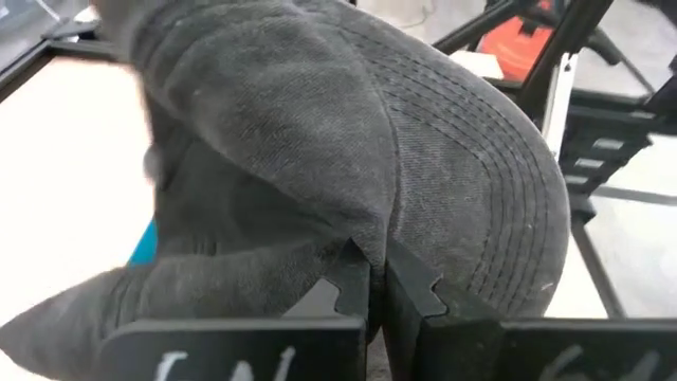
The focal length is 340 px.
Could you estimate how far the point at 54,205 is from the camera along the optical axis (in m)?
0.377

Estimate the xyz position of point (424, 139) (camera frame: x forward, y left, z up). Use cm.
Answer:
(11.3, -2.7, 1.8)

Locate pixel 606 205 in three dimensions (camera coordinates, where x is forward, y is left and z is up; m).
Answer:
(0.554, -0.433, -0.020)

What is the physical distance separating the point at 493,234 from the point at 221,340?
0.104m

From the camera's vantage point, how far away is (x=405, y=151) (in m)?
0.110

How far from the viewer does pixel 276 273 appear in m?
0.102

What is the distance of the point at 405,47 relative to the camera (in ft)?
0.370

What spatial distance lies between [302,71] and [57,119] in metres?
0.533

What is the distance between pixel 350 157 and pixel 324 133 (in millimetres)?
10

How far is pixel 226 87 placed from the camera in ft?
0.330

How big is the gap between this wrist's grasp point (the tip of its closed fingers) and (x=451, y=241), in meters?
0.026

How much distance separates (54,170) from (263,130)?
1.469 ft

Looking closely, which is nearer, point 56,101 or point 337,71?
point 337,71

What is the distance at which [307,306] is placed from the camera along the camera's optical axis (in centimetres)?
6.2

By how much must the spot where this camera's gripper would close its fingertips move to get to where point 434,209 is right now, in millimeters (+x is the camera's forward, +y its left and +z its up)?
(1, -20, 14)

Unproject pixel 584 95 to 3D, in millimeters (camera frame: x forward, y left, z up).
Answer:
(704, -504, 203)

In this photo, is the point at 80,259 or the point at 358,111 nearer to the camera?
the point at 358,111

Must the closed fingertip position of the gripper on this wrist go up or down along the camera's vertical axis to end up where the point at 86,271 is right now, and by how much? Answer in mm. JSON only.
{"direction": "down", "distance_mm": 57}

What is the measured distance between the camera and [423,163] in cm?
11.1

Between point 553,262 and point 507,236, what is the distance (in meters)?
0.021

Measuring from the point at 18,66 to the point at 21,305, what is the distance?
0.405 metres

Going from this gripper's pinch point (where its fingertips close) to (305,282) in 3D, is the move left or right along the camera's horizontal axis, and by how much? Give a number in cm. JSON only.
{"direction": "left", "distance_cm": 2.1}

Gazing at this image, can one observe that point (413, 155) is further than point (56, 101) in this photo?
No

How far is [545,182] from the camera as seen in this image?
0.119m

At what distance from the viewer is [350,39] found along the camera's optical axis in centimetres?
11.1

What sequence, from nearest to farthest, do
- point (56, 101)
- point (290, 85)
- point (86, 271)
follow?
point (290, 85) → point (86, 271) → point (56, 101)

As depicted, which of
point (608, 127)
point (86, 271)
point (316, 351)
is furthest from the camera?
point (608, 127)
